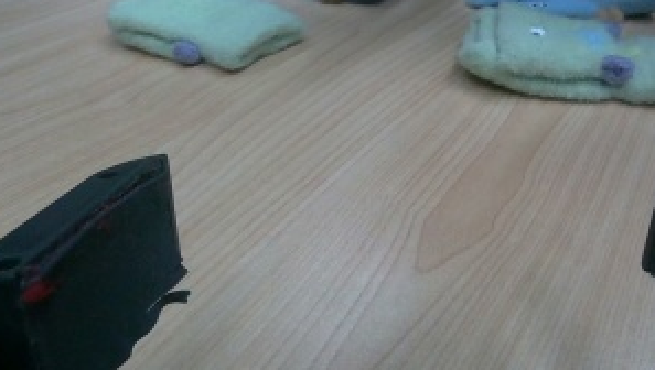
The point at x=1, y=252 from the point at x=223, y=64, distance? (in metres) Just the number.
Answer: 0.218
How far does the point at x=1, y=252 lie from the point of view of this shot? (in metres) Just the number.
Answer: 0.064
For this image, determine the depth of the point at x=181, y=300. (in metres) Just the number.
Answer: 0.152
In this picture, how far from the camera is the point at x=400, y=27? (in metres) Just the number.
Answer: 0.306
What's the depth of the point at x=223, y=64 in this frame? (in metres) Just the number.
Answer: 0.267
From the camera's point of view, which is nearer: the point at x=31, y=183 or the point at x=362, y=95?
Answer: point at x=31, y=183
